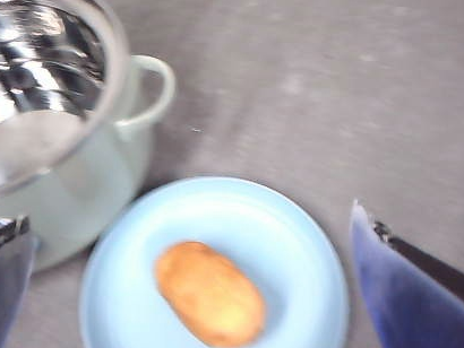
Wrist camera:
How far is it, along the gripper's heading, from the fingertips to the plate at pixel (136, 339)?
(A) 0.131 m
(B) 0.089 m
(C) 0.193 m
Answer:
C
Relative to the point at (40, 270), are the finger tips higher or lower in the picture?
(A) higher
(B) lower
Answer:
A
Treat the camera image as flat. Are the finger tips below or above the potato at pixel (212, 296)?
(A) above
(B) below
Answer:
A
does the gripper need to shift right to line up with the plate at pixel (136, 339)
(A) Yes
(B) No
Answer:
B
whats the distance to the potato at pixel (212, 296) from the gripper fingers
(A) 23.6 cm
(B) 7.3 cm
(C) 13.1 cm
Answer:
A
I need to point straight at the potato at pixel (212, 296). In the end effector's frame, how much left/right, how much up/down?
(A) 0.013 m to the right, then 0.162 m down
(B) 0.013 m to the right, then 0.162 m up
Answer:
A
